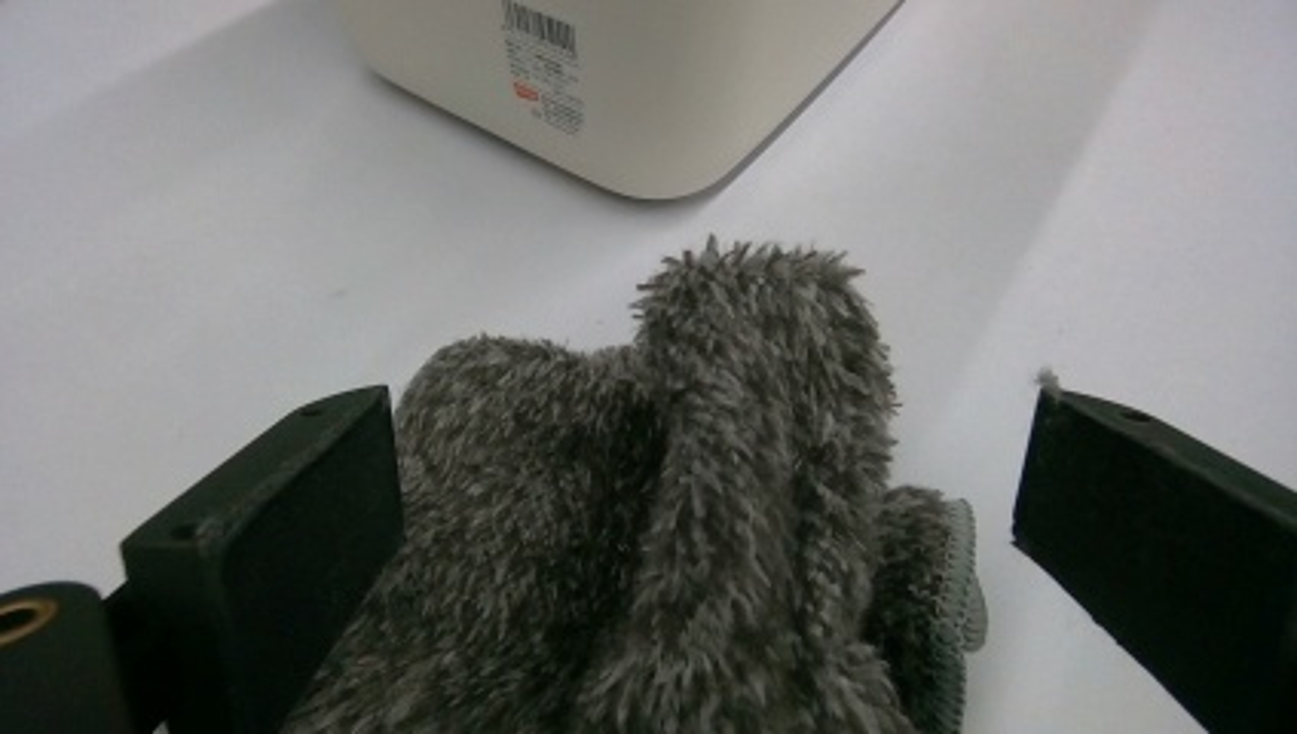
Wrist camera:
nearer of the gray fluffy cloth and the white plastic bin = the gray fluffy cloth
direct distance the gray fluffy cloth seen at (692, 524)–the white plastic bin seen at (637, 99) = 139mm
